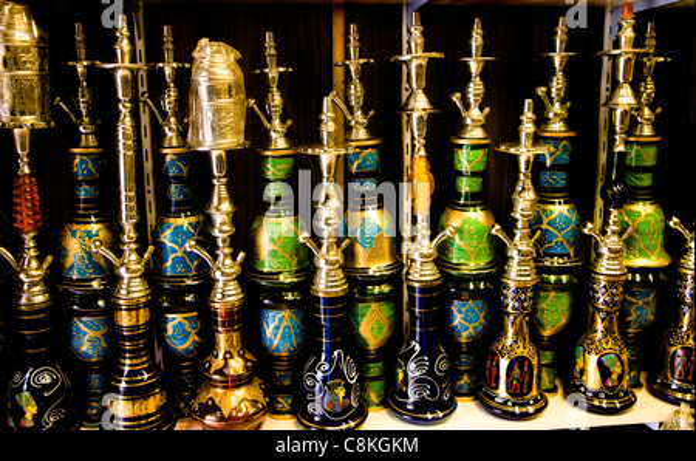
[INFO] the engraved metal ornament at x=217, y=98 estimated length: 0.7 feet
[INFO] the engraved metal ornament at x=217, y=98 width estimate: 0.4 feet
